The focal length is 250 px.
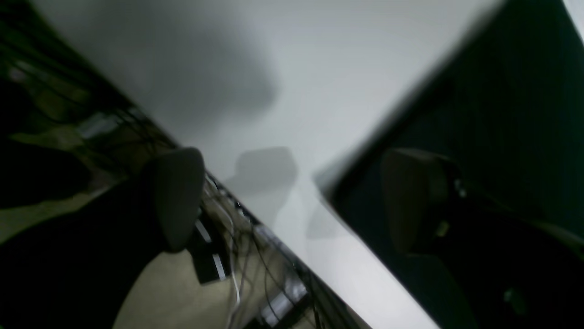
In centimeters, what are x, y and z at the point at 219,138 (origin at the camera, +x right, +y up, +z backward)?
(-5.2, 1.9, -16.7)

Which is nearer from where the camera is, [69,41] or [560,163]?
[69,41]

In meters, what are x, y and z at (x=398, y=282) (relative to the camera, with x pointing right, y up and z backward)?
(0.079, -0.090, -0.193)

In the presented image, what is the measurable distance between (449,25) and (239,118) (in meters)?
0.182

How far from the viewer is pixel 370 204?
0.614 feet

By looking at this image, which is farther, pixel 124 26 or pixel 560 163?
pixel 560 163

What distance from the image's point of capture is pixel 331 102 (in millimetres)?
181

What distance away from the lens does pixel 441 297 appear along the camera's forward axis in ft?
0.652

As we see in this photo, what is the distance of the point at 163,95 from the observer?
0.527ft

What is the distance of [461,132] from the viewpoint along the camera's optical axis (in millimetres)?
201

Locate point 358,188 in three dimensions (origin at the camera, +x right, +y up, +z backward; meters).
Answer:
(0.046, -0.016, -0.185)

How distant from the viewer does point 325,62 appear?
0.179 meters

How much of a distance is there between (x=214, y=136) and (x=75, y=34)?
103 millimetres

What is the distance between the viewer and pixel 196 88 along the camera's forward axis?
164 mm

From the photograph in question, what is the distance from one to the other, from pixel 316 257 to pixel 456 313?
0.131 meters

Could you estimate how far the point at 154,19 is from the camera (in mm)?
159

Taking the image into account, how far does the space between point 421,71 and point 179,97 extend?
17.9 cm

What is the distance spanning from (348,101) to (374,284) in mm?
140

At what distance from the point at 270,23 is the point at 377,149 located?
11.8 cm

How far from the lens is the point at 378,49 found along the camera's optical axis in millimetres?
187
